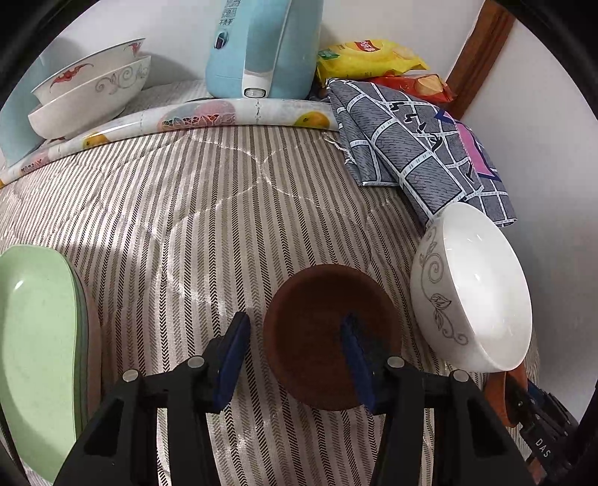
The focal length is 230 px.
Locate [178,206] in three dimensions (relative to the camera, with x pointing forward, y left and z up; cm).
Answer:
(15.0, 8.6, 4.0)

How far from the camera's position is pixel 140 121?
0.16 meters

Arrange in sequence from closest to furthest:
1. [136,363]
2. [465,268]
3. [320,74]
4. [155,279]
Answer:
1. [136,363]
2. [155,279]
3. [465,268]
4. [320,74]

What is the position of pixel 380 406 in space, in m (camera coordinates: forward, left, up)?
(0.061, -0.028, -0.049)

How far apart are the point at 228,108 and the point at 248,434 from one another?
26.1cm

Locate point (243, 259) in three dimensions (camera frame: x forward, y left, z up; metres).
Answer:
(0.142, 0.033, 0.000)

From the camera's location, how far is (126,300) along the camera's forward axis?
112 millimetres

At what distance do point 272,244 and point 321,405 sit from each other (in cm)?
10.3

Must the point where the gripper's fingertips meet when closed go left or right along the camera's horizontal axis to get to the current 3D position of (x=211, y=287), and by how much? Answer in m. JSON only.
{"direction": "left", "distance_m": 0.049}

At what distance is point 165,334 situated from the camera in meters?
0.11

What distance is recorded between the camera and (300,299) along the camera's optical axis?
4.50 inches

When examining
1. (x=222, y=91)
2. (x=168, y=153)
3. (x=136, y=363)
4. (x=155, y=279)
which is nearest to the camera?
(x=136, y=363)

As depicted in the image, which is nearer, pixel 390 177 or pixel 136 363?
pixel 136 363

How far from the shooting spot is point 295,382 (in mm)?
89

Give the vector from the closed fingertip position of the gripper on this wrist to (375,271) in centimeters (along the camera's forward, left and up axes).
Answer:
(2.8, -5.8, 2.7)

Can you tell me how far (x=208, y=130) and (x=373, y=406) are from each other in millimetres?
256

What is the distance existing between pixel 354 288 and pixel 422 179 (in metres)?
0.10

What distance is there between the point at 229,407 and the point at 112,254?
0.409 feet

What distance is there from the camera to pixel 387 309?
0.11m

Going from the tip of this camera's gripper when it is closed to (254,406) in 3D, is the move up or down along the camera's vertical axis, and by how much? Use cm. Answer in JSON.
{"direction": "down", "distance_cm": 4.3}

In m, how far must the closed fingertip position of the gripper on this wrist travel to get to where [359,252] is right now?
0.07

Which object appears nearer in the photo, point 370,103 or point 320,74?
point 370,103

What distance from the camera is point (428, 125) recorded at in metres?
0.20

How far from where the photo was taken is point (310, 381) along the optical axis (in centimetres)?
9.8

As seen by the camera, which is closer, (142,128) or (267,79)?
(142,128)

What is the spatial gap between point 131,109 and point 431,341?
411 mm

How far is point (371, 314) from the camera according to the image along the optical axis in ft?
0.38
